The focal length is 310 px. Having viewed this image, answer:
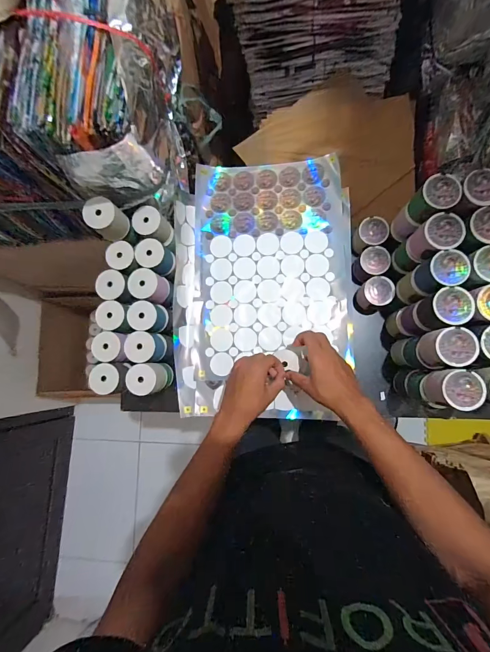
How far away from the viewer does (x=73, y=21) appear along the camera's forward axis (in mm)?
424

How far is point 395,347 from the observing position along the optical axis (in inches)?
24.44

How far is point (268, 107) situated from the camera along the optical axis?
36.21 inches

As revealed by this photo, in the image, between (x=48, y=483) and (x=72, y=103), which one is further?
(x=48, y=483)

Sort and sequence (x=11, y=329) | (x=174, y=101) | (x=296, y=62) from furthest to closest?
(x=11, y=329), (x=296, y=62), (x=174, y=101)

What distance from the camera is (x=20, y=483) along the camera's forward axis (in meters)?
1.245

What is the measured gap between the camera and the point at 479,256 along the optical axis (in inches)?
18.31

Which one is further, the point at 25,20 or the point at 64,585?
the point at 64,585

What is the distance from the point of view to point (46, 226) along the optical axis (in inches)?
26.25

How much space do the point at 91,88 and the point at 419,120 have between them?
31.13 inches

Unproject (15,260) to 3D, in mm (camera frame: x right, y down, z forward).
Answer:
(-770, -219, 1049)

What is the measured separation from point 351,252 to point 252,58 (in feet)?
1.929

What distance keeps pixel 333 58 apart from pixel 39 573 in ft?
6.884

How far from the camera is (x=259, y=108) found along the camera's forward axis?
3.046 ft

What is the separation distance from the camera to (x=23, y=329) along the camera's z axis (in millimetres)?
1138

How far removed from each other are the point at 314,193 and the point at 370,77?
41.1cm

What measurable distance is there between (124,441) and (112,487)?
22.5 centimetres

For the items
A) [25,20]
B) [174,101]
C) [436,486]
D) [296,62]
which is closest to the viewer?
[436,486]

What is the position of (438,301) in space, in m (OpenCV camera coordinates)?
(0.285, -0.036, 0.464)

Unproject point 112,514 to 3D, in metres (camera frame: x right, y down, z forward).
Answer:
(-0.610, 0.867, 1.433)

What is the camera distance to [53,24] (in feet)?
1.373

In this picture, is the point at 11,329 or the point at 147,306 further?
the point at 11,329

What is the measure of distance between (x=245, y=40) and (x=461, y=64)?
502 mm
